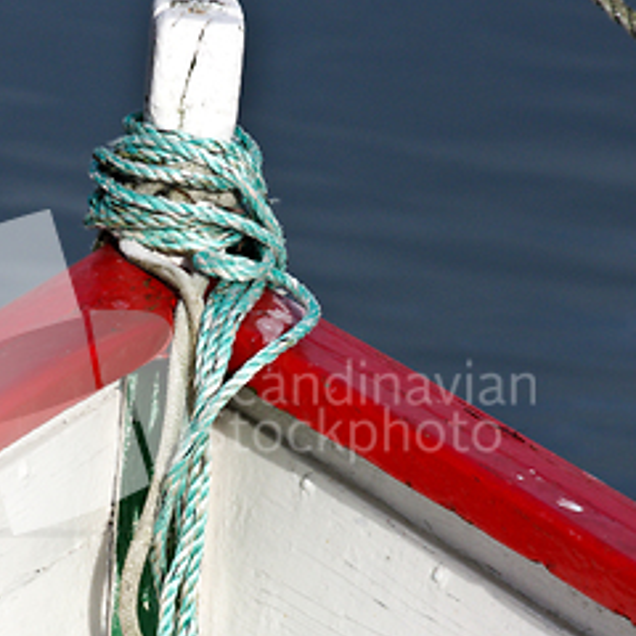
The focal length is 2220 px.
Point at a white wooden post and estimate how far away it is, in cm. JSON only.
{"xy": [194, 59], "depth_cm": 181.3}
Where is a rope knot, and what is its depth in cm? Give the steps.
Pixel: (189, 200)
Endpoints: (94, 155), (284, 247)
Span in the image = √((284 − 94)² + (247 − 155)²) = 211 px
Physical span ≈ 17.5 cm
Distance from the camera = focal length × physical span / span in the image = 2220 × 17.5 / 211 = 184.1 cm
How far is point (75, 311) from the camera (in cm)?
179.9
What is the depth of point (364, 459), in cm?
179.8
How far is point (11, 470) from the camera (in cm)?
178.3
